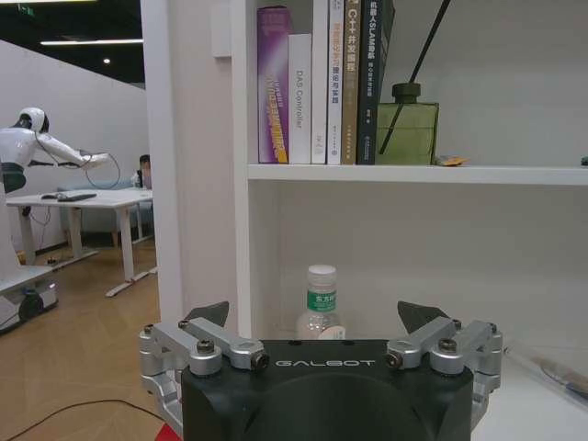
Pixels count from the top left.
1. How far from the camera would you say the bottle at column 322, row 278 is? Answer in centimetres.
49.1 cm
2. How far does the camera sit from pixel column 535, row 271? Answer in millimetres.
667 mm
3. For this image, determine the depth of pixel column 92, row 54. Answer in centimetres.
566.6 cm
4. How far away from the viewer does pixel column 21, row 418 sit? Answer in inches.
60.7 in
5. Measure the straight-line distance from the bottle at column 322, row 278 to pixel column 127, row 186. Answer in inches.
173.6 in
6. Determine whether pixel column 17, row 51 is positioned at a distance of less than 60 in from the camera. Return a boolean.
false
